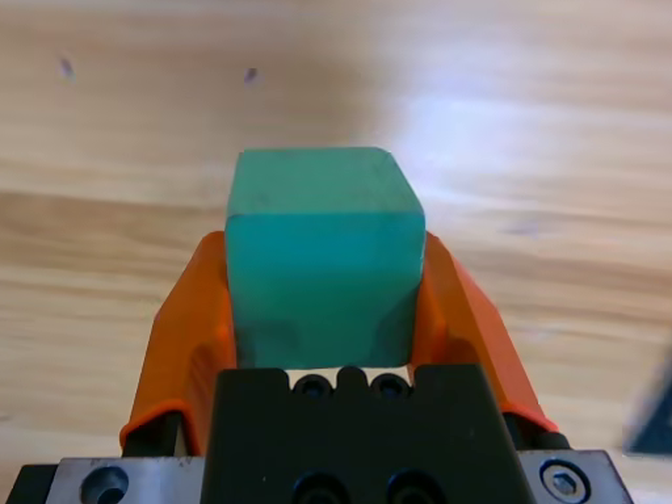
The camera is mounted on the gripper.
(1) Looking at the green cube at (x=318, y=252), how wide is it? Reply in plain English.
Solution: roughly 4.1 cm
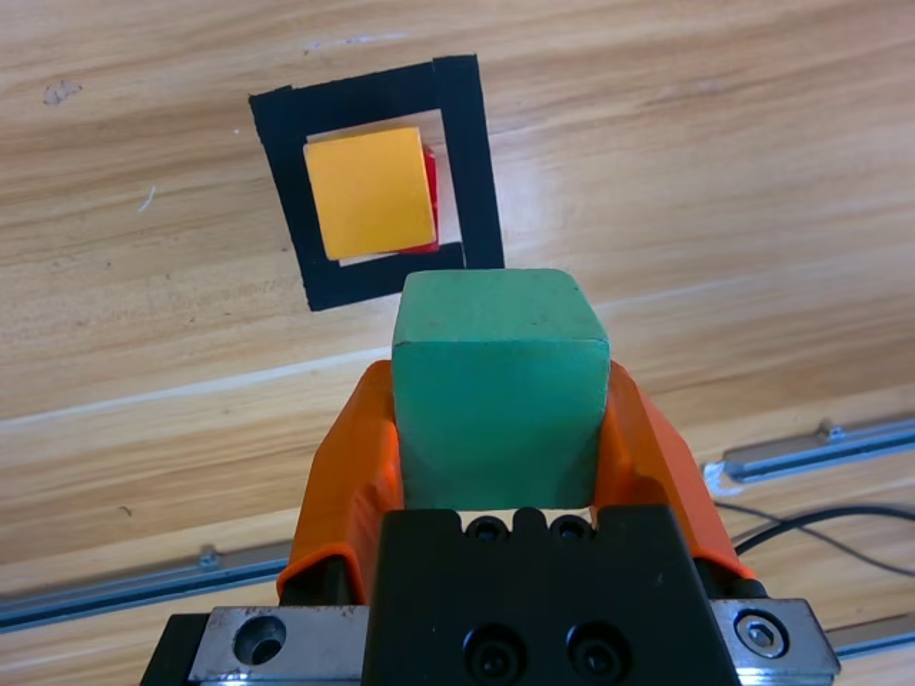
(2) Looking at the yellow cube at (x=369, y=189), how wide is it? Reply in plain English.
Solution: roughly 3.9 cm
